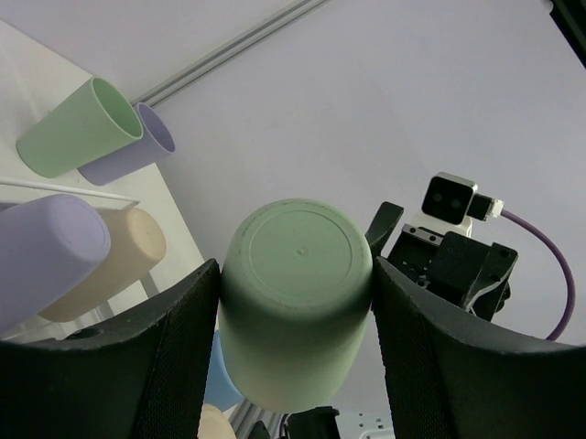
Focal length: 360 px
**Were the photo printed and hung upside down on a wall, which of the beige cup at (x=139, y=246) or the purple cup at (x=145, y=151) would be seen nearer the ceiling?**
The beige cup

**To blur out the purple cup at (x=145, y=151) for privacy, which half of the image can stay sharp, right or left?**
Right

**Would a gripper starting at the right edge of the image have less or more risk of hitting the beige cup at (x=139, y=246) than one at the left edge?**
Less

